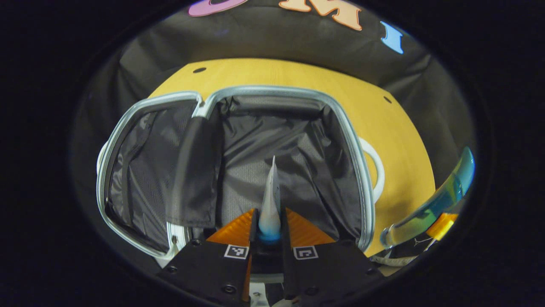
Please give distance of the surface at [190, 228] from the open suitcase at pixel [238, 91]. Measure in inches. 10 in
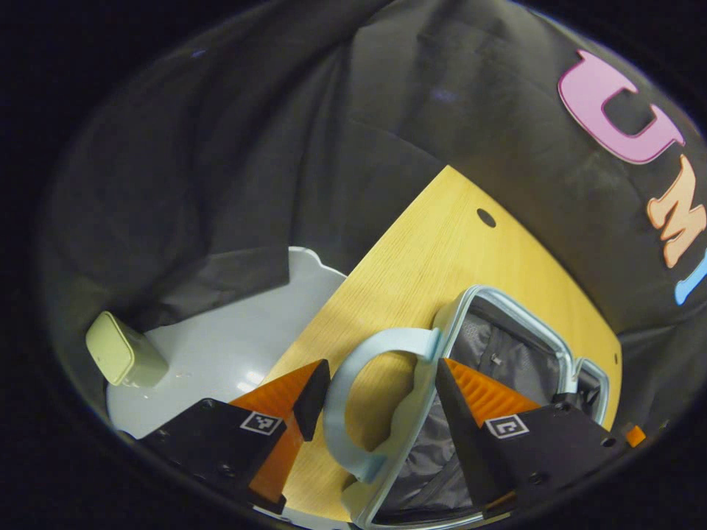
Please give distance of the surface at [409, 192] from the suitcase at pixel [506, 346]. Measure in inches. 21 in
